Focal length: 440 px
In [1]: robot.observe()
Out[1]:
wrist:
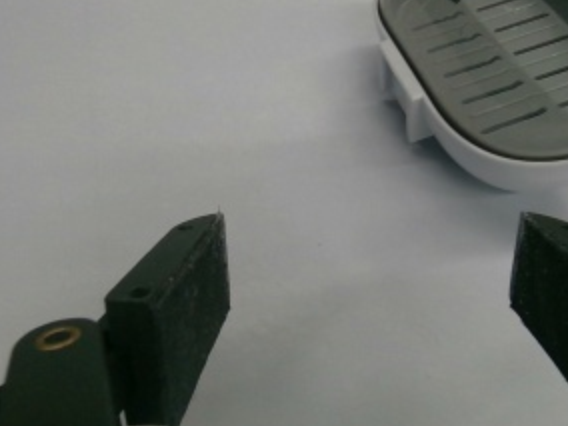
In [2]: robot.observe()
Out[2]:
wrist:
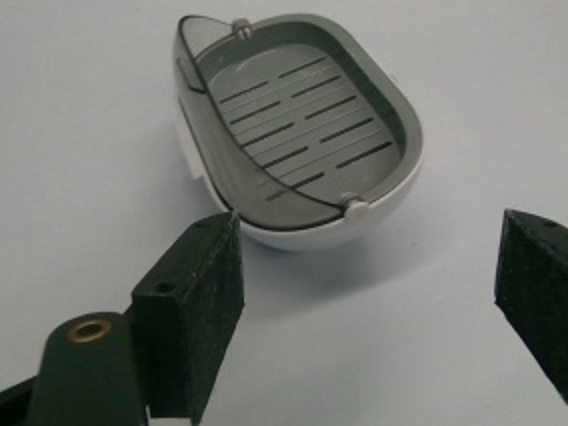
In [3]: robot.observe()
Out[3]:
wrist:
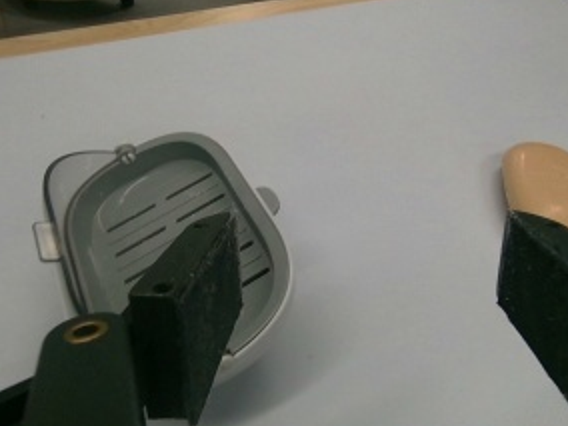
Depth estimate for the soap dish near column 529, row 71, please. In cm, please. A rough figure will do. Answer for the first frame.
17 centimeters
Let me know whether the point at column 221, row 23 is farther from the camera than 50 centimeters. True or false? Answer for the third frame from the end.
false
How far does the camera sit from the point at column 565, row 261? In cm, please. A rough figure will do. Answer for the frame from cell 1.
8 centimeters
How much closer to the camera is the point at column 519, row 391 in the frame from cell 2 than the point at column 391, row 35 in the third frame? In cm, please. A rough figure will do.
26 centimeters
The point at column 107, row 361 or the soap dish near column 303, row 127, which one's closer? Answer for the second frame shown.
the point at column 107, row 361
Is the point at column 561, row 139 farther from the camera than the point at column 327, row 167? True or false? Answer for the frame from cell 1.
false
